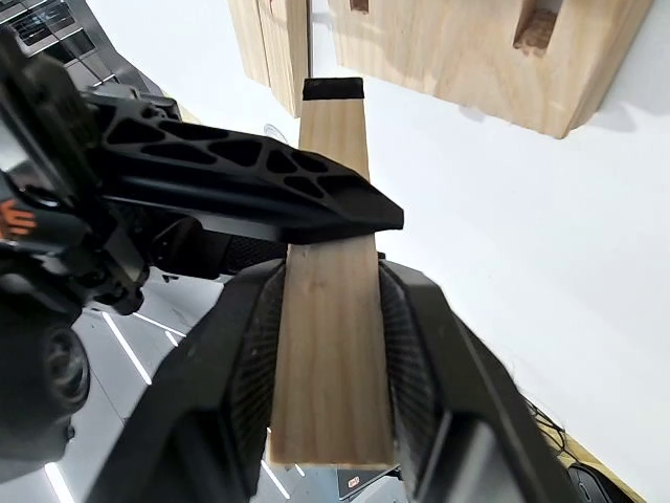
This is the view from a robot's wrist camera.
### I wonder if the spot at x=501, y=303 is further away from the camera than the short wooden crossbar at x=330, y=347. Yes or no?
Yes.

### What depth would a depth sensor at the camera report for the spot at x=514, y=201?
21.4 cm.

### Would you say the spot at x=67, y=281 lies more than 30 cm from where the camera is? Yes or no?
No.

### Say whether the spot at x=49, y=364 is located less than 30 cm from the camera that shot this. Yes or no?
Yes.

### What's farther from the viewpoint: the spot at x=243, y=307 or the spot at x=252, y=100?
The spot at x=252, y=100.

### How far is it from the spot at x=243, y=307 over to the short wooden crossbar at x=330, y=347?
2.8 cm.

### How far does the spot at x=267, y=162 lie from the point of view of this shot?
10.0 cm.

